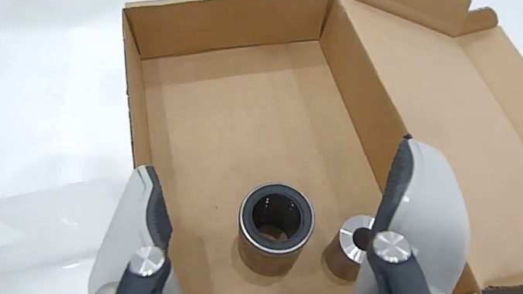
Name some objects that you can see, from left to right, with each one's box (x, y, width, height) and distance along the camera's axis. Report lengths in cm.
small metal cylinder: [238, 184, 76, 91], 28.4 cm
small metal cylinder: [322, 215, 52, 66], 27.0 cm

